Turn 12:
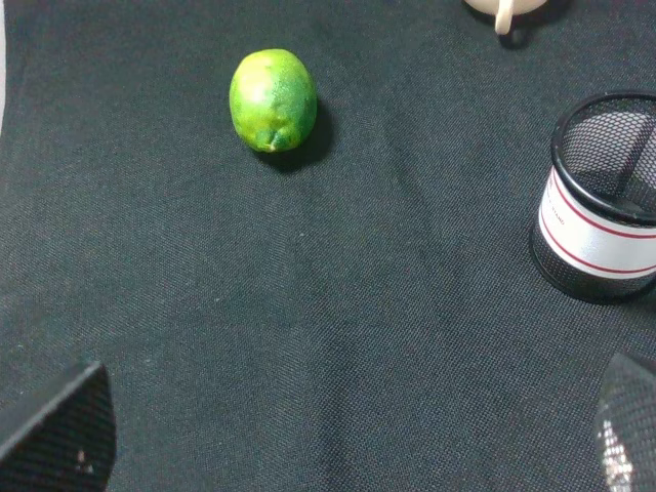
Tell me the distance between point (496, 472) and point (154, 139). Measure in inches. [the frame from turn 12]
13.4
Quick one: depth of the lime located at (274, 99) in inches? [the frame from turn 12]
16.8
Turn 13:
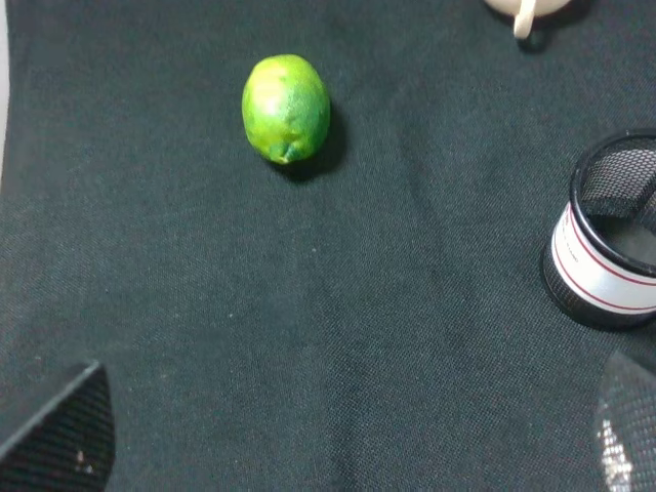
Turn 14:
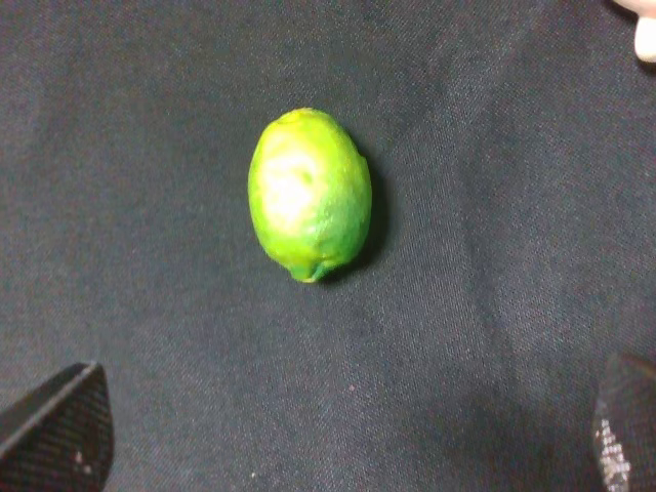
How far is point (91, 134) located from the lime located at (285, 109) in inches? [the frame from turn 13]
6.8
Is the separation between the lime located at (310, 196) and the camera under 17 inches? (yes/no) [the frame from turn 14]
yes
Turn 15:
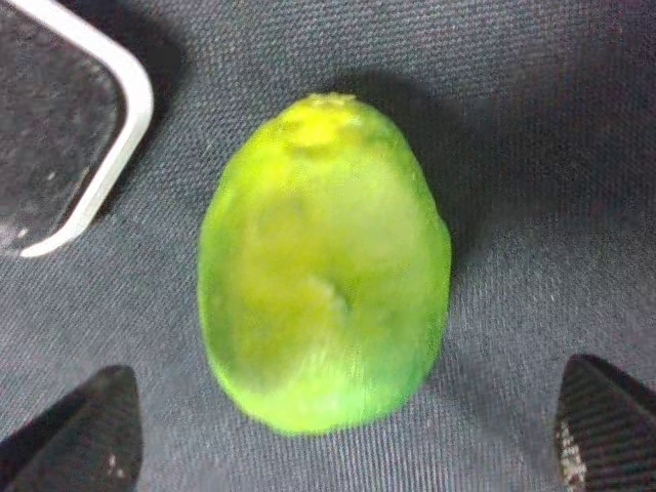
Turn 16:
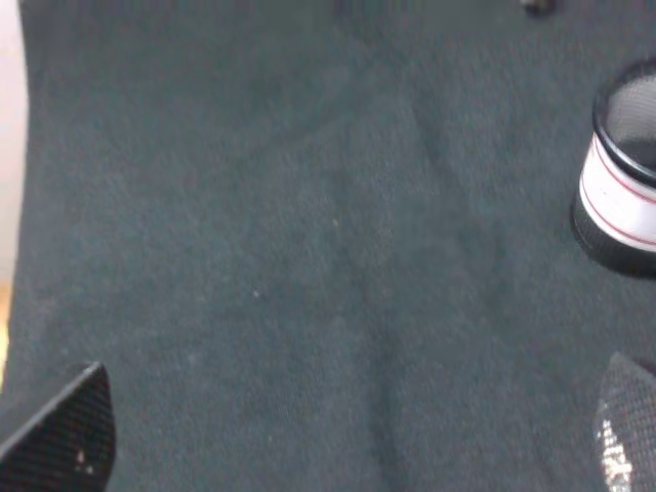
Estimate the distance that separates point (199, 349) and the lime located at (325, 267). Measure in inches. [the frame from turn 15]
3.0
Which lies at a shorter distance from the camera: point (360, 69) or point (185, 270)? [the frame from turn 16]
point (185, 270)
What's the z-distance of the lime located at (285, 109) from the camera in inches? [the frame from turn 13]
16.6
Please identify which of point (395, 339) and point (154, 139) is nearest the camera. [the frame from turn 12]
point (395, 339)
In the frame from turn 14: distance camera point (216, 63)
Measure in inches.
14.3
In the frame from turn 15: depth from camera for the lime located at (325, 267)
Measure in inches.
5.1
